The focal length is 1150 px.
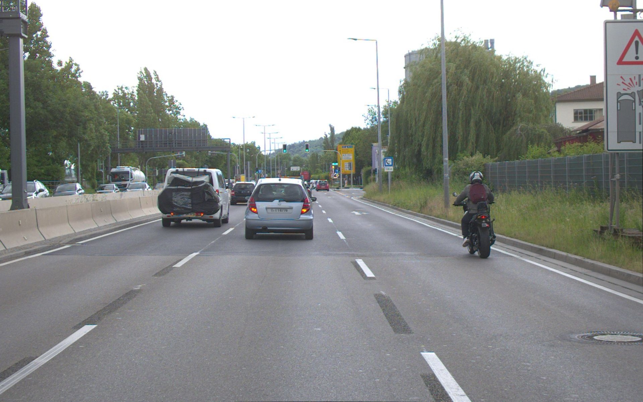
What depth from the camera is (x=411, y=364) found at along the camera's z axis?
9.57 metres

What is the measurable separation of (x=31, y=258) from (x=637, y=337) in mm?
13490

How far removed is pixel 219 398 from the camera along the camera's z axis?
26.4ft

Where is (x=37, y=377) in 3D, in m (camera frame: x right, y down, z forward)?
(-2.18, 1.38, 8.87)

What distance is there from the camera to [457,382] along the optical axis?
28.8ft

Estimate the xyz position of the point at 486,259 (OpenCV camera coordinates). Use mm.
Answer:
(3258, 1210, 22432)

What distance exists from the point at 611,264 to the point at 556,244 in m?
4.87

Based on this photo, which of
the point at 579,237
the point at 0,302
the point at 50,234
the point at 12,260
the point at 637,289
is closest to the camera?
the point at 0,302

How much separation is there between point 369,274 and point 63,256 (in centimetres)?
709

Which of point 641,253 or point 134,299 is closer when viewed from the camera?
point 134,299

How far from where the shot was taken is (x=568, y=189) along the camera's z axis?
35934 millimetres

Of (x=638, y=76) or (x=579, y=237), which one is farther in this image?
(x=579, y=237)

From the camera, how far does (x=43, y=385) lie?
28.0ft

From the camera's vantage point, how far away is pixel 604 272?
62.1 feet

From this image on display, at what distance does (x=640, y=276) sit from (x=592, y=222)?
9.02m

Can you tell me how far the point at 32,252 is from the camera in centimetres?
2270

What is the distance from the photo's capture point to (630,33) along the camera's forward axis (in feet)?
71.2

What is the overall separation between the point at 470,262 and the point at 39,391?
45.8 feet

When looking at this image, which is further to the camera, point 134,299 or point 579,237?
point 579,237

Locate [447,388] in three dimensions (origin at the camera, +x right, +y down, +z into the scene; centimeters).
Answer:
(95, 141, 854)

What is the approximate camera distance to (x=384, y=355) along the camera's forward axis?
10.1m

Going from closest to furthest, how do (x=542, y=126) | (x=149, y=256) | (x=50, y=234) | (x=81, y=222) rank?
1. (x=149, y=256)
2. (x=50, y=234)
3. (x=81, y=222)
4. (x=542, y=126)

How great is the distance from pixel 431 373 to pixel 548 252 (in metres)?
15.2
